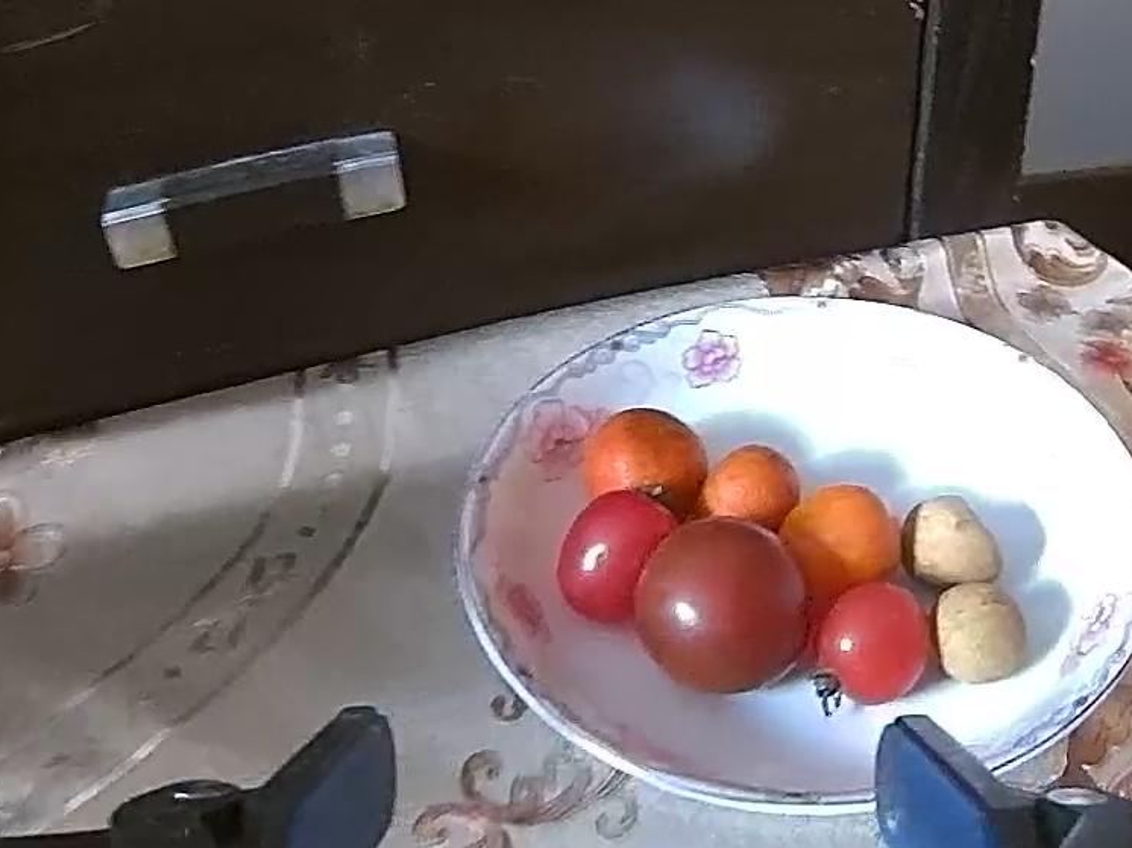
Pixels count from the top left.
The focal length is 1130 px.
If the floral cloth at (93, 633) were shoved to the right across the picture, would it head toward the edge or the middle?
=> the middle
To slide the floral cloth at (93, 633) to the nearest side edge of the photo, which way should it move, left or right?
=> left
